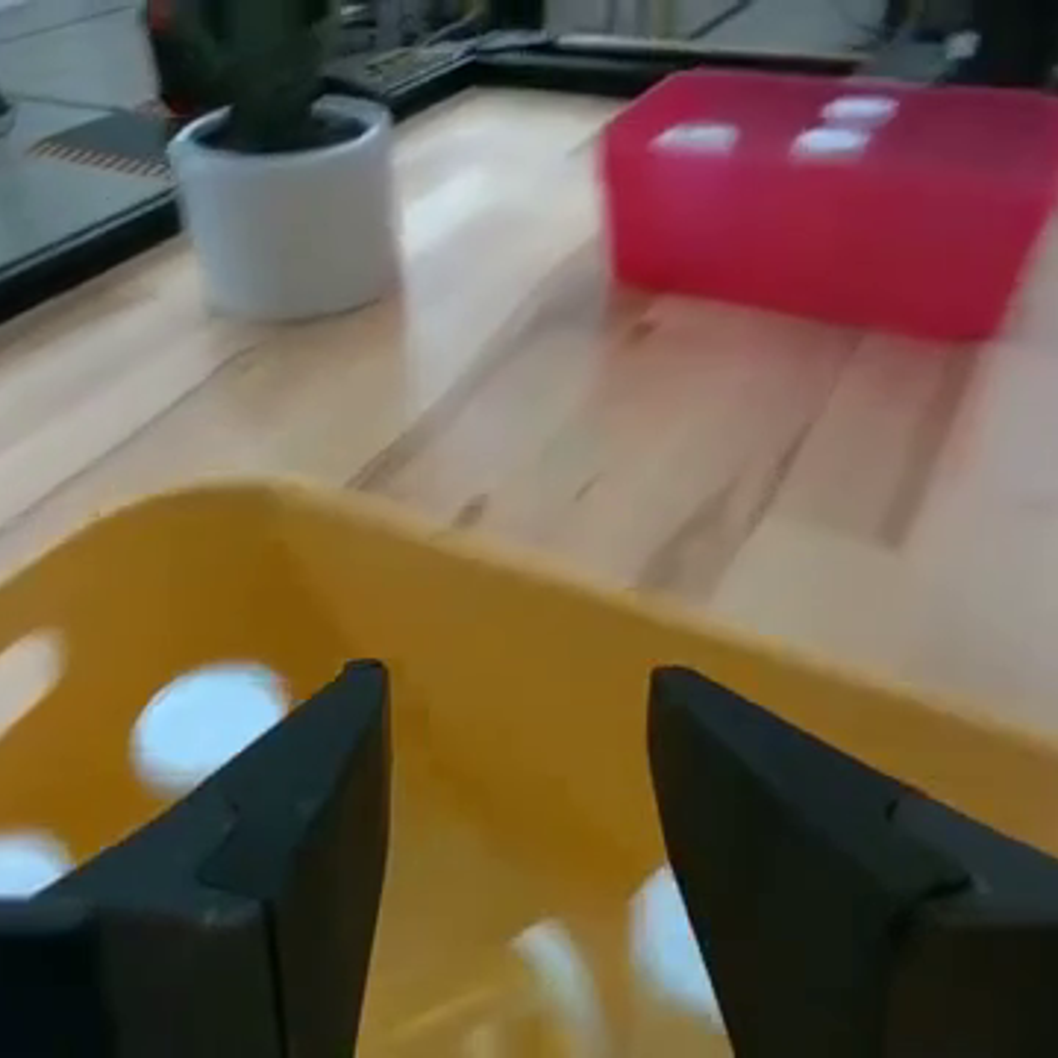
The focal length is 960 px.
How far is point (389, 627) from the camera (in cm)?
19.5
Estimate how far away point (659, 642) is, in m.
0.161
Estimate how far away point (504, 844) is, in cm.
20.7
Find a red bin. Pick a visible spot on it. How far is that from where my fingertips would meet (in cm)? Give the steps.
Where the fingertips would meet: pixel (526, 704), depth ~ 11.0 cm
Red bin: pixel (847, 195), depth ~ 36.6 cm
Ahead = object depth - fingertip depth = 36.6 - 11.0 = 25.6 cm
Right of the fingertips ~ 14.8 cm
Down from the fingertips ~ -15.2 cm
Distance = sqrt(ahead**2 + right**2 + down**2) = sqrt(25.6**2 + 14.8**2 + (-15.2)**2) = 33.2 cm
